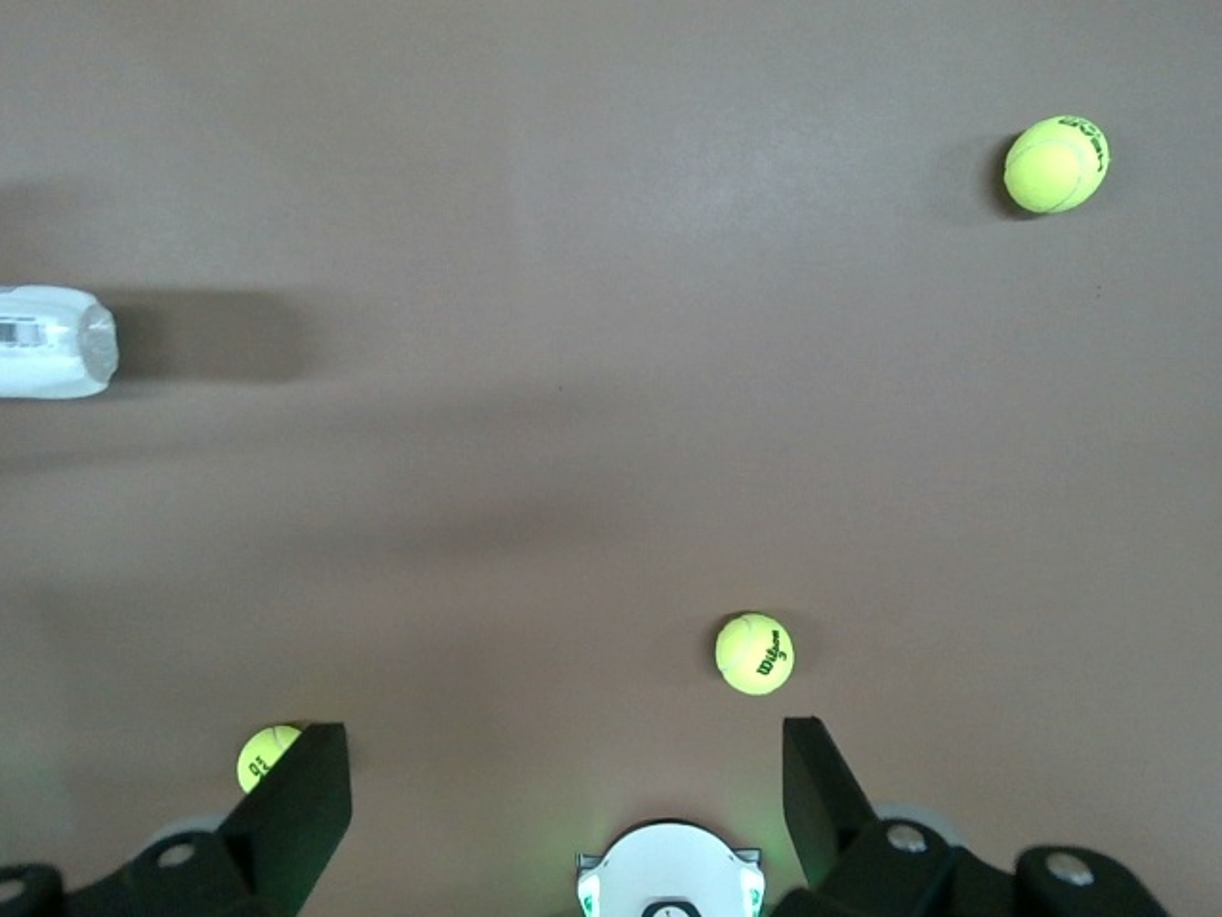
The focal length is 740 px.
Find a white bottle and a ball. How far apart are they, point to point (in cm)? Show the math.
White bottle: at (58, 333), depth: about 55.9 cm
Ball: at (1058, 157), depth: about 52.5 cm
Gap across the image: about 75.4 cm
Depth gap = 55.9 - 52.5 = 3.4 cm
Total distance = sqrt(gap across the image^2 + depth gap^2) = sqrt(75.4^2 + 3.4^2) = 75.5 cm
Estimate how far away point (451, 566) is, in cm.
68.0
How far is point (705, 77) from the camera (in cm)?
56.7
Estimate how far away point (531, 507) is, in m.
0.663
